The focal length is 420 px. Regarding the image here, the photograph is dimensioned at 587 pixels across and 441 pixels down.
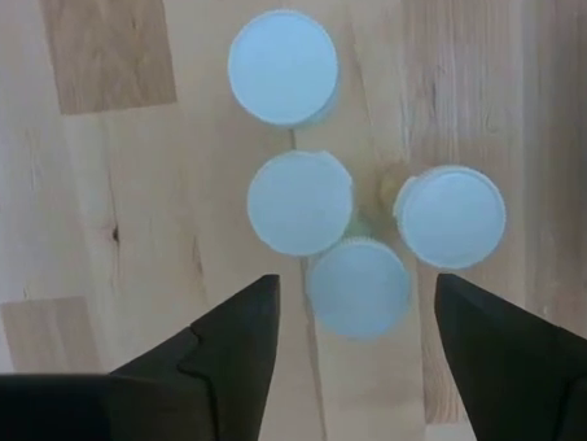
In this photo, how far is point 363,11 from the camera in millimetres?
153

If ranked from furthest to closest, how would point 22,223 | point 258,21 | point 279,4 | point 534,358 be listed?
point 22,223, point 279,4, point 258,21, point 534,358

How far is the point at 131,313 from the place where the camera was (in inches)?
7.17

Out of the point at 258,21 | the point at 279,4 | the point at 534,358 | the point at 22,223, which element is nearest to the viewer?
the point at 534,358

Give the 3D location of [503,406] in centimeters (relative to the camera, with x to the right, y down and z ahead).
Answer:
(3.8, 3.3, 7.3)

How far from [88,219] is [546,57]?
7.45 inches

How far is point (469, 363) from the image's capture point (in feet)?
0.279

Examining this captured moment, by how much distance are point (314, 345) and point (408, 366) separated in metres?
0.041

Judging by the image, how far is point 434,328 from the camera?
17.3 centimetres

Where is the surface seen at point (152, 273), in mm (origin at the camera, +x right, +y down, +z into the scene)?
(-58, 22, 178)

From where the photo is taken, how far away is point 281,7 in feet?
0.508

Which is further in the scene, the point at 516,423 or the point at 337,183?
the point at 337,183

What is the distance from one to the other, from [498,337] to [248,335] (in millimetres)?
45

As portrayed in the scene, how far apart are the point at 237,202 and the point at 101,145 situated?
58 mm

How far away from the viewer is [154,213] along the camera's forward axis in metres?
0.174

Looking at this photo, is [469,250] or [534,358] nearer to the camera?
[534,358]

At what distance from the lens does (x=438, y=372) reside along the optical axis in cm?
17.6

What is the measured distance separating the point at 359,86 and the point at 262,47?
0.221 feet

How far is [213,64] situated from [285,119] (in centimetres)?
7.5

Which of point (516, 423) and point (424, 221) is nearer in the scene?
point (516, 423)

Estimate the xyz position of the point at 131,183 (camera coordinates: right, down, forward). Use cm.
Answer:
(-6.4, -1.5, 17.2)

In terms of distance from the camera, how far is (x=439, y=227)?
0.339 feet

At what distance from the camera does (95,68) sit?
165 mm
